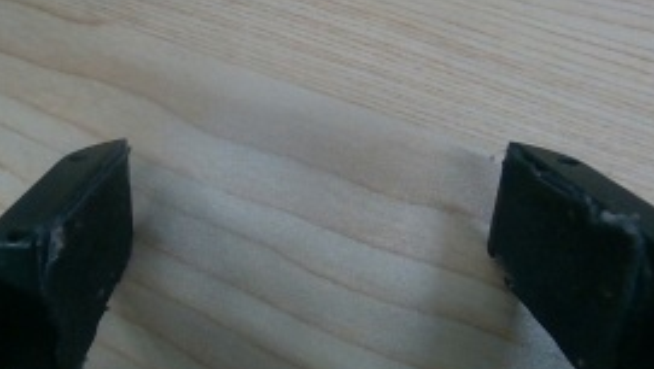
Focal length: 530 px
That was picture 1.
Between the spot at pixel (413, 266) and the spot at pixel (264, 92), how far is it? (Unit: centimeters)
Around 6.5 cm, point to point.
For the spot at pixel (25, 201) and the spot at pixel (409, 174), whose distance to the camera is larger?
That's the spot at pixel (409, 174).
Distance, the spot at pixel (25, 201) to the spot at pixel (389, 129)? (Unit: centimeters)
The distance is about 10.1 cm.
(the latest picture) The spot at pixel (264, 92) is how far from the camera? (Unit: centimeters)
Looks like 15.5 cm.
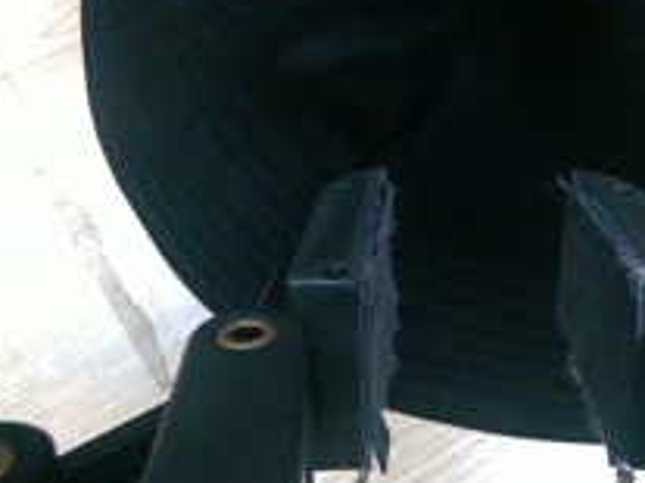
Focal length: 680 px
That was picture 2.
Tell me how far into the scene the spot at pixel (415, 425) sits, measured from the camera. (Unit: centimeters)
I'd say 22.7 cm.
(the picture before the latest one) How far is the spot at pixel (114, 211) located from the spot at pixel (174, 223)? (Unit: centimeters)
I get 4.9 cm.
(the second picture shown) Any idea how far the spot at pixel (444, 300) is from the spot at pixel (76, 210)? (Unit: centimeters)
I'd say 13.9 cm.
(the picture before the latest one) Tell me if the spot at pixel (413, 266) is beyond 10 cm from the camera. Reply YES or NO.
YES
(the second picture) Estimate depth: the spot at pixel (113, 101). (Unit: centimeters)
About 25.8 cm from the camera.
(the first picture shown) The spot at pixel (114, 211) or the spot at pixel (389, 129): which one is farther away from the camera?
The spot at pixel (389, 129), I'd say.
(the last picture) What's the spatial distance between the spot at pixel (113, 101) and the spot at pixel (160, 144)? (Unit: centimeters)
Roughly 2.7 cm.
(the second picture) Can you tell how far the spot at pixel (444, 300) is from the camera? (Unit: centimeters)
Maybe 22.1 cm.
